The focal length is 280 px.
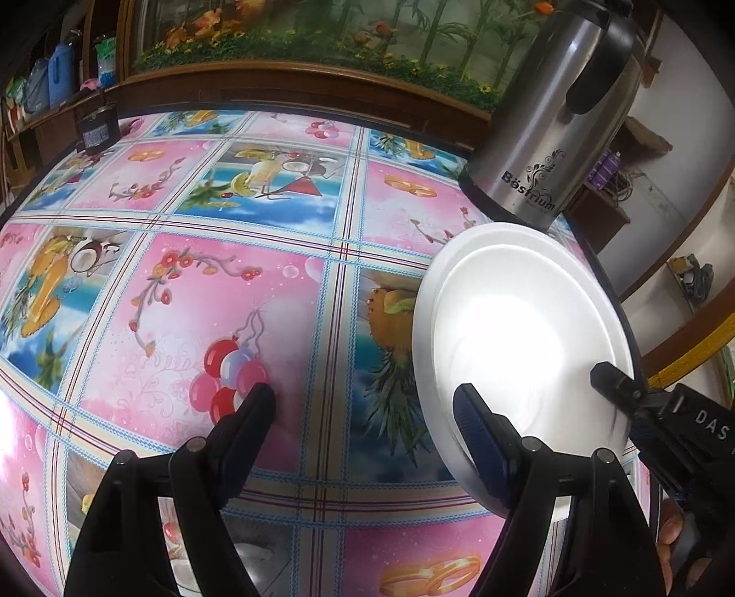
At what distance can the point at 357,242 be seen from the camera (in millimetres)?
190

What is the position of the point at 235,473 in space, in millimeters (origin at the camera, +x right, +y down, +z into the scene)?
(-39, 49, 69)

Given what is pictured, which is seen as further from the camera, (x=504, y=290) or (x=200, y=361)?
(x=504, y=290)

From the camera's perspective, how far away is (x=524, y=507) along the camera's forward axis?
45 mm

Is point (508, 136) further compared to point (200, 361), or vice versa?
point (508, 136)

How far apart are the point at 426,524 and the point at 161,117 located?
0.514 metres

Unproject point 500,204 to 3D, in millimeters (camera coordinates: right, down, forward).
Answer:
(138, -108, 248)

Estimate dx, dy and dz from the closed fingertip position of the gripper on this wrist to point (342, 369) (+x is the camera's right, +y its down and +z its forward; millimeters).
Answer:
(-11, -6, 7)

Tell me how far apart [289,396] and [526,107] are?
302mm

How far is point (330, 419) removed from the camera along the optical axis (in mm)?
122

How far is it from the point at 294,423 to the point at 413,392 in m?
0.062

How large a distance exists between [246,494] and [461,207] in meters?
0.287

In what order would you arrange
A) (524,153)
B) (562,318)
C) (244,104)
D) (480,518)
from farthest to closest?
(244,104), (524,153), (562,318), (480,518)

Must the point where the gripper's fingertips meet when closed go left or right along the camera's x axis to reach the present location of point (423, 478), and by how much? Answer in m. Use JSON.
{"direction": "right", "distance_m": 0.029}

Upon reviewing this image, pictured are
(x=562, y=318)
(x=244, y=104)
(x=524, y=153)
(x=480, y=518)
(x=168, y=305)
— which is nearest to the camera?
(x=480, y=518)

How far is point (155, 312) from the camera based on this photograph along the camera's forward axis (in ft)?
0.410

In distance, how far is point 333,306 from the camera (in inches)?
6.17

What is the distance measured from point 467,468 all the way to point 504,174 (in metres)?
0.257

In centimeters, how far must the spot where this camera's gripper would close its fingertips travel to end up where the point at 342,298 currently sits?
5.3

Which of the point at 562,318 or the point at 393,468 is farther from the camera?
the point at 562,318

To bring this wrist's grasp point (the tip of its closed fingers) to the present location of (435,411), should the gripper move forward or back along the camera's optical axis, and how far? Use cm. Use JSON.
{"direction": "back", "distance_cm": 3.7}

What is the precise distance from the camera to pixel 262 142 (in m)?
0.244

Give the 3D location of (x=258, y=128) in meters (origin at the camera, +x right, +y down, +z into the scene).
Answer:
(-0.121, -0.210, 0.260)

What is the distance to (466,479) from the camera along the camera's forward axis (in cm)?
8.1

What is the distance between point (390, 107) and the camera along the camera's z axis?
793mm

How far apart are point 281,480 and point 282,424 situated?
0.026m

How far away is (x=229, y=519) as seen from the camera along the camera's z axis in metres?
0.084
